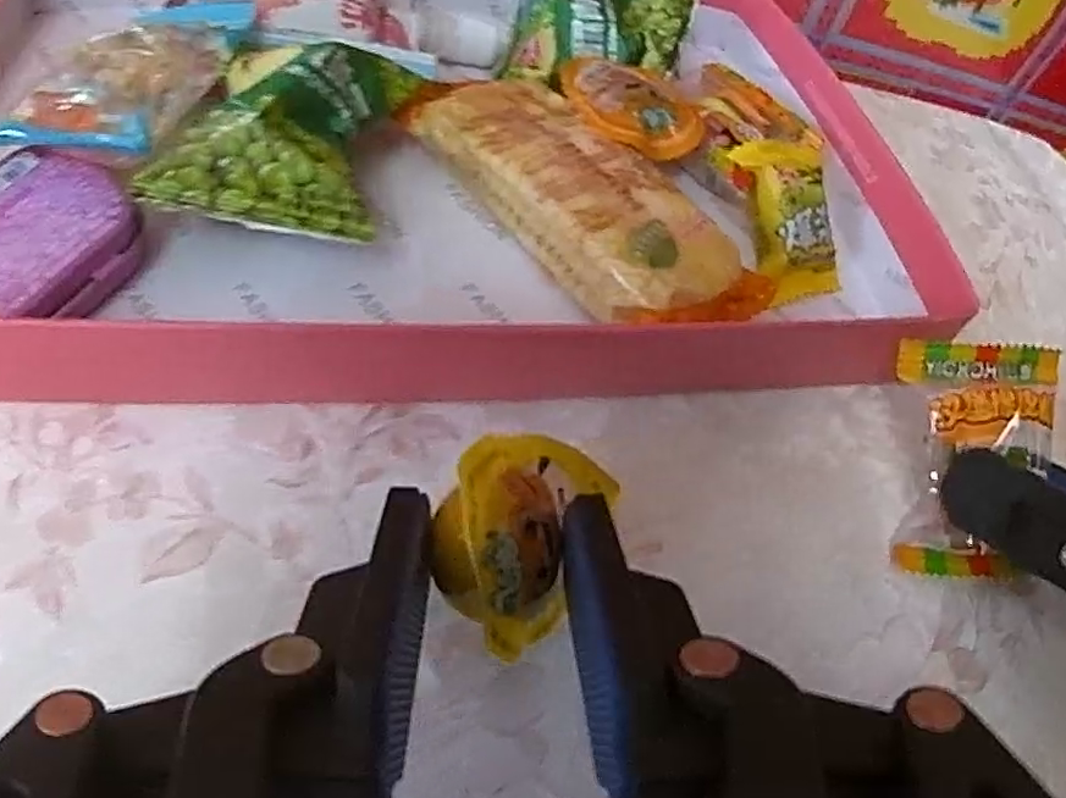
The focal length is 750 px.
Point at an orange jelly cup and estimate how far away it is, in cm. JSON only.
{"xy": [630, 99], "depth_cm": 19.5}
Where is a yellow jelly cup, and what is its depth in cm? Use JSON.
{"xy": [508, 553], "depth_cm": 10.9}
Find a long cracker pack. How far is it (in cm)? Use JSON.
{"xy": [581, 209], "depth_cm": 17.0}
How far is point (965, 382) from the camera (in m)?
0.153
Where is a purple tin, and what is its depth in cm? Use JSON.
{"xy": [20, 239], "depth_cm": 14.1}
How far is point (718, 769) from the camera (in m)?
0.064
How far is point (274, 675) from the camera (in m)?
0.073
